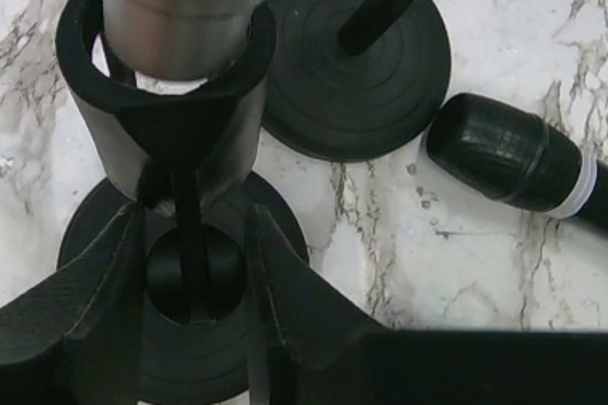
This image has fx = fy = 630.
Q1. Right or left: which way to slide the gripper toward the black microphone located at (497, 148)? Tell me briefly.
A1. Relative to the gripper, the black microphone located at (497, 148) is on the right.

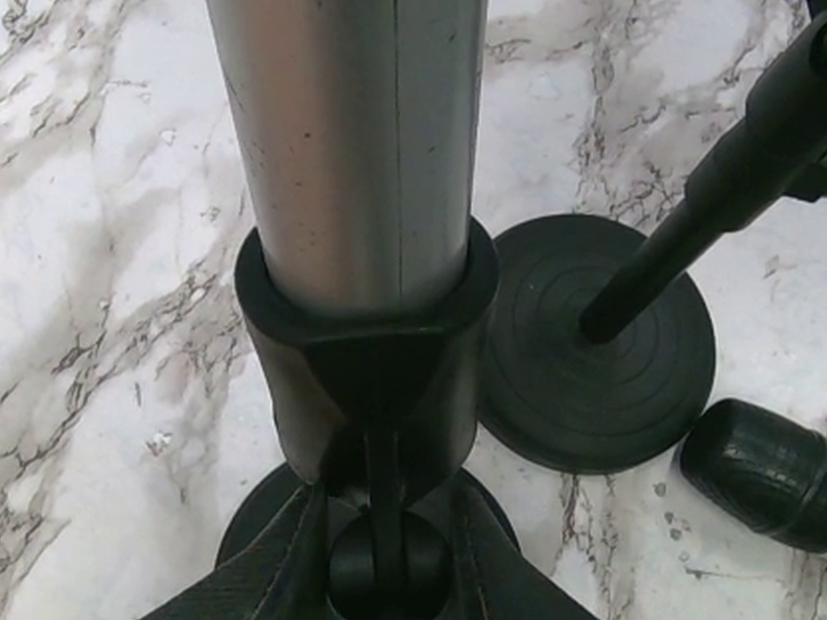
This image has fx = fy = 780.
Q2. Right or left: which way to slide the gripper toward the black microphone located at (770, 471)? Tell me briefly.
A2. Relative to the gripper, the black microphone located at (770, 471) is on the right.

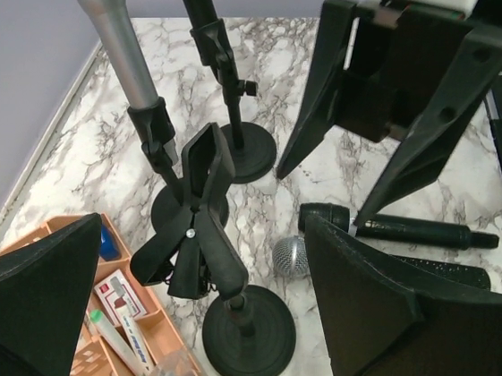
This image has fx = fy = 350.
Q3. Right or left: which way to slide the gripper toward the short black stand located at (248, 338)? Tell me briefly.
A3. Relative to the gripper, the short black stand located at (248, 338) is on the right.

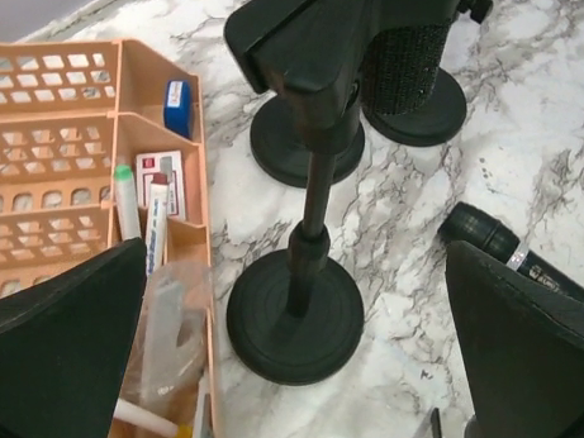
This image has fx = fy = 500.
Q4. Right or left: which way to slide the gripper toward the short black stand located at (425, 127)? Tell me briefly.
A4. Relative to the gripper, the short black stand located at (425, 127) is on the right.

